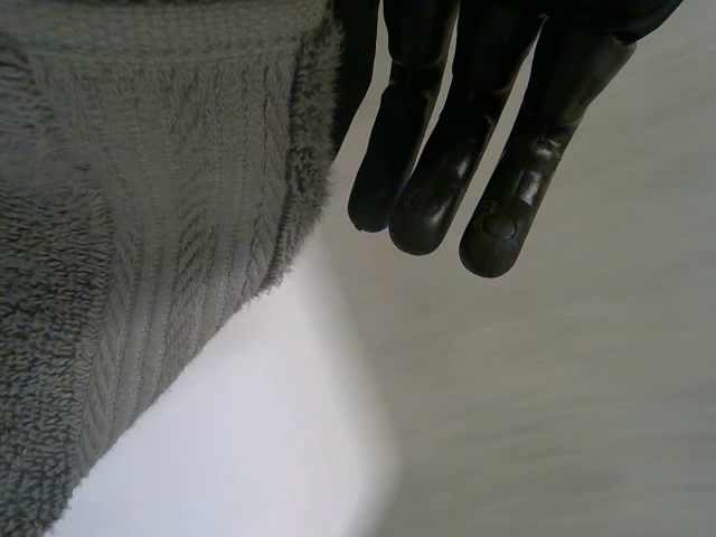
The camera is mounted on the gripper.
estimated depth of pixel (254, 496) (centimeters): 41.7
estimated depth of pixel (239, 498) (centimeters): 40.3
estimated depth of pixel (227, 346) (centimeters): 44.4
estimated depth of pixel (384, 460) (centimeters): 59.7
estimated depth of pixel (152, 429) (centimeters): 35.6
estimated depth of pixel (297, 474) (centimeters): 46.6
